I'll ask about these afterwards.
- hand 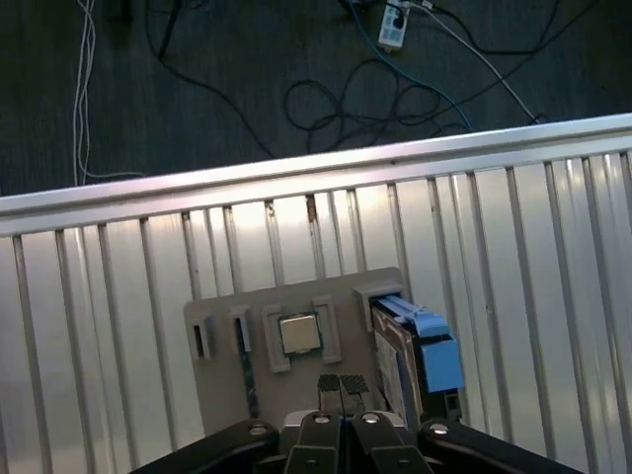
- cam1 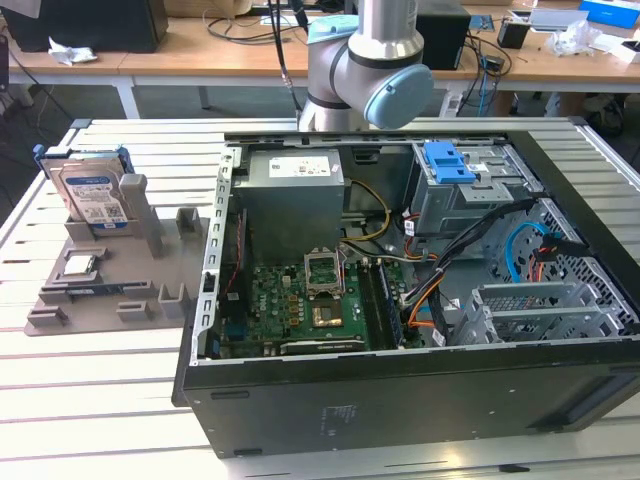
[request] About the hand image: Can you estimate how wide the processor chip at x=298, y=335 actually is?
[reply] About 1.3 inches, judging by the image.
